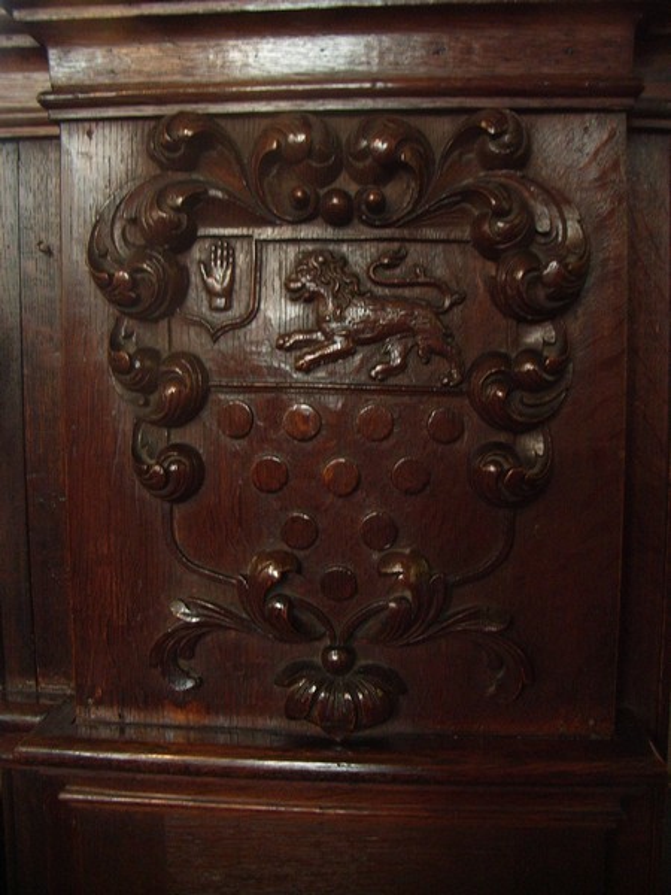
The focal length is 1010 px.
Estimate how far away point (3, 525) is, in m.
0.71
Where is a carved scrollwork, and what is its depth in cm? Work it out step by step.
Pixel: (340, 667)
Endpoints: (155, 643), (513, 643)
Size in the image = 513 − 155 = 358 px
True size ≈ 23.4 cm
Distance = focal length × true size / size in the image = 1010 × 23.4 / 358 = 66.0 cm
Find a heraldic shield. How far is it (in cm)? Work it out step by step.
Pixel: (343, 396)
Endpoints: (339, 118), (343, 736)
Size in the image = √((343 − 339)² + (736 − 118)²) = 618 px
True size ≈ 39.9 cm
Distance = focal length × true size / size in the image = 1010 × 39.9 / 618 = 65.2 cm
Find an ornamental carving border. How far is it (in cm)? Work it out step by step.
Pixel: (491, 382)
Endpoints: (325, 118), (357, 727)
Size in the image = √((357 − 325)² + (727 − 118)²) = 610 px
True size ≈ 38.8 cm
Distance = focal length × true size / size in the image = 1010 × 38.8 / 610 = 64.2 cm
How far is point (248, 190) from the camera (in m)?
0.64
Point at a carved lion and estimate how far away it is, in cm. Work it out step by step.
Pixel: (366, 319)
Endpoints: (287, 290), (460, 352)
Size in the image = √((460 − 287)² + (352 − 290)²) = 184 px
True size ≈ 11.7 cm
Distance = focal length × true size / size in the image = 1010 × 11.7 / 184 = 64.2 cm
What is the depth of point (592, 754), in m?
0.65
